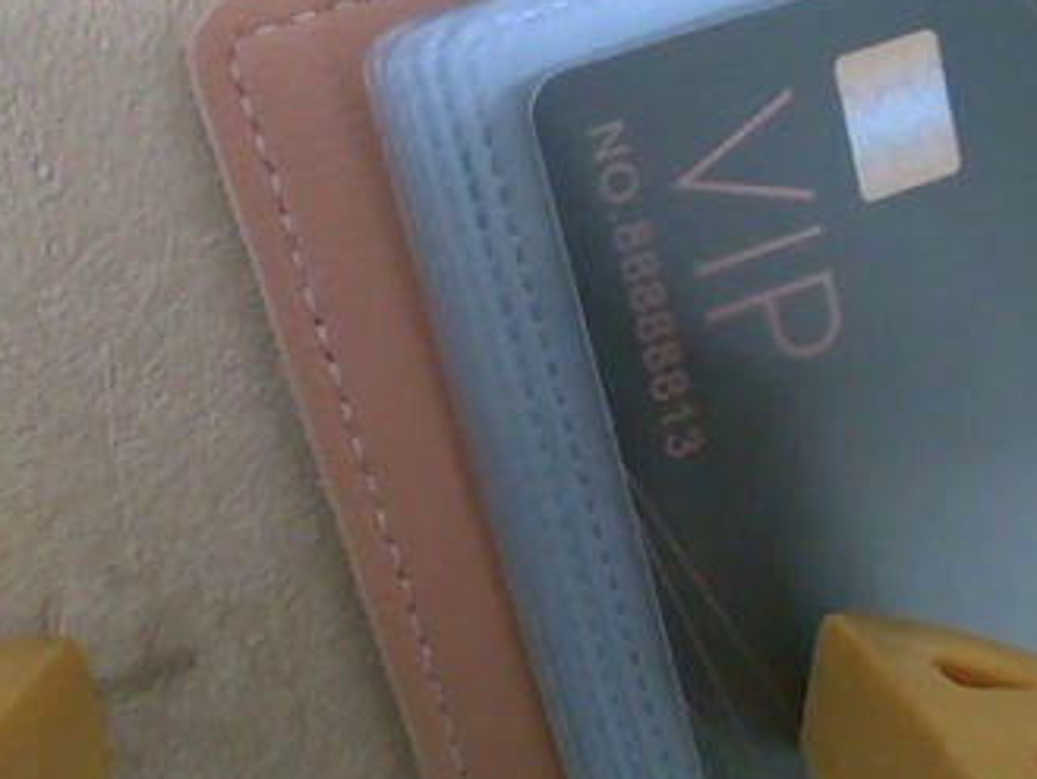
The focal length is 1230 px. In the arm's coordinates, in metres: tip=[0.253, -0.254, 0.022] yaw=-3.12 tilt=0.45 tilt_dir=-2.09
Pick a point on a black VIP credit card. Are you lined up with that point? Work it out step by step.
Black VIP credit card: pixel (899, 228)
Going straight down, the gripper lands at: (420, 644)
Gap right in the picture ≈ 0.036 m
Gap up in the picture ≈ 0.034 m
Picture right, in the arm's axes = (cos(yaw), sin(yaw)) = (cos(-3.12), sin(-3.12)) = (-1.000, -0.022)
Picture up, in the arm's axes = (-sin(yaw), cos(yaw)) = (0.022, -1.000)
Move = gap right * picture right + gap up * picture up = 0.036 * (-1.000, -0.022) + 0.034 * (0.022, -1.000) = (-0.035, -0.035) m
Target = tip + move = (0.253, -0.254) + (-0.035, -0.035) = (0.218, -0.289) m
Distance to move = sqrt((-0.035)^2 + (-0.035)^2) = 0.049 m
Lined up (within 0.02 m)? 0.049 >= 0.02, so no
